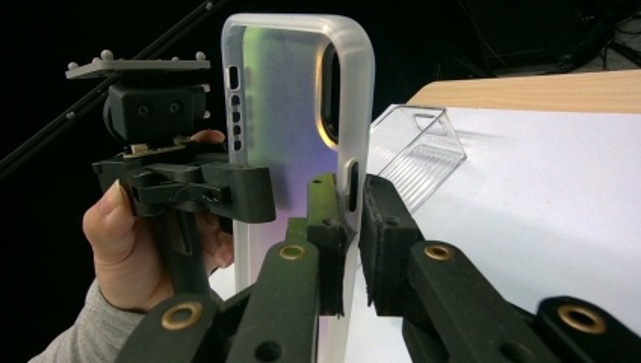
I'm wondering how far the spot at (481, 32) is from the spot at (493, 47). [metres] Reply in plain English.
Estimated: 0.089 metres.
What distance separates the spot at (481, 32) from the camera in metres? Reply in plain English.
1.338 metres or so.
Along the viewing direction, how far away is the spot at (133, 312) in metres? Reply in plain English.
About 0.247 metres from the camera.
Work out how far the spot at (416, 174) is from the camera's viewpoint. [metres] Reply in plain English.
Around 0.436 metres.
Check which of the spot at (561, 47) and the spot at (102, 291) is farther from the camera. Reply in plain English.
The spot at (561, 47) is further.
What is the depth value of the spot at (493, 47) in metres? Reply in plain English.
Somewhere near 1.370 metres.
